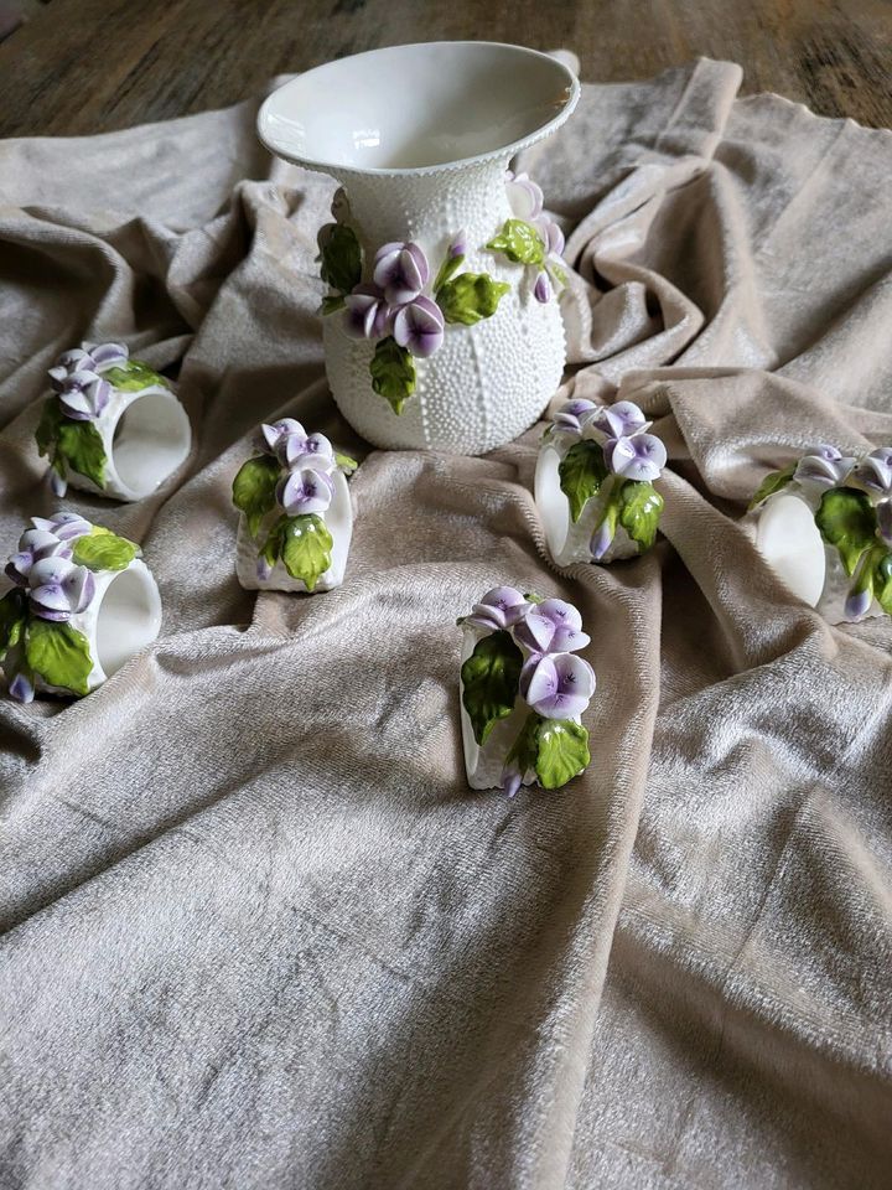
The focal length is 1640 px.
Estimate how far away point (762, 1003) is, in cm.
41.3
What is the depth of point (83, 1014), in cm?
42.3
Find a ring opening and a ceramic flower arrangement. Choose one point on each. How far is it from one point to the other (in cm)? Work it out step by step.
Ring opening: at (793, 546), depth ≈ 52.8 cm
Ceramic flower arrangement: at (428, 299), depth ≈ 52.7 cm
Offset in the image plane ≈ 14.2 cm
Depth offset = 52.8 − 52.7 = 0.1 cm
Total distance = √(offset in the image plane² + depth offset²) = √(14.2² + 0.1²) = 14.2 cm
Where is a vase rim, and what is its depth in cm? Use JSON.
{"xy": [418, 125], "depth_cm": 56.3}
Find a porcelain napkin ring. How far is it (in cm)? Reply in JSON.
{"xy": [523, 691], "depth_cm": 44.3}
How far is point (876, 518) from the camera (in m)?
0.475
